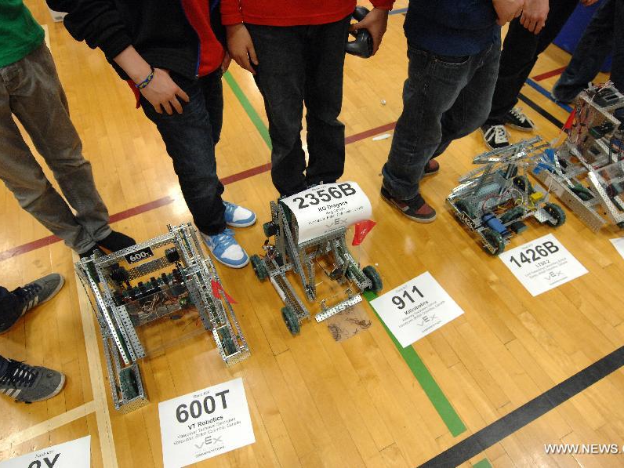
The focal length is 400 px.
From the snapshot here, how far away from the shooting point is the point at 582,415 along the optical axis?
182 centimetres

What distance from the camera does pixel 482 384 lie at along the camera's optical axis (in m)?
1.92

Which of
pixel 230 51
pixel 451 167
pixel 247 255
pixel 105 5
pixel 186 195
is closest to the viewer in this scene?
pixel 105 5

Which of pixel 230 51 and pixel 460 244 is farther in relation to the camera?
pixel 460 244

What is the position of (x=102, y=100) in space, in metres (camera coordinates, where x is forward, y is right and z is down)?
(3.60, -1.88, -1.20)

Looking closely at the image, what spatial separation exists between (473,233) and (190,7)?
1941mm

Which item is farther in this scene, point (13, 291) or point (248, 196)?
point (248, 196)

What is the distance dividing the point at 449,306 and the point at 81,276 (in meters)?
1.80

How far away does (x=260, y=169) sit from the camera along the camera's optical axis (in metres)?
2.91

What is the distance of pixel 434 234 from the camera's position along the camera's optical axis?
2.49 metres

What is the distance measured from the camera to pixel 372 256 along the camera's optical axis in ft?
7.84

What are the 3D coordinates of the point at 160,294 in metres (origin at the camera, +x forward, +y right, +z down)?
(2.03, -0.77, 0.31)

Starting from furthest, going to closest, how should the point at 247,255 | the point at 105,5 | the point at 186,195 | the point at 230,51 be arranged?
the point at 247,255
the point at 186,195
the point at 230,51
the point at 105,5

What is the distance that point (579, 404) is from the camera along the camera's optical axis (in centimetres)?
185

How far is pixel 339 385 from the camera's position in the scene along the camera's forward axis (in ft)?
6.31

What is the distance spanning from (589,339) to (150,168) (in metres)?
2.95

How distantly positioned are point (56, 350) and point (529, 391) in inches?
93.3

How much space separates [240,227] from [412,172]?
43.6 inches

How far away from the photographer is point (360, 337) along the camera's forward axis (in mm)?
2062

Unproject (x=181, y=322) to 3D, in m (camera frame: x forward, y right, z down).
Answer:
(2.14, -0.70, 0.47)

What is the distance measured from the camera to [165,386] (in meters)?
1.94

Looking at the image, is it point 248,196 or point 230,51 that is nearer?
point 230,51

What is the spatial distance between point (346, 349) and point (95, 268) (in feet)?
4.07
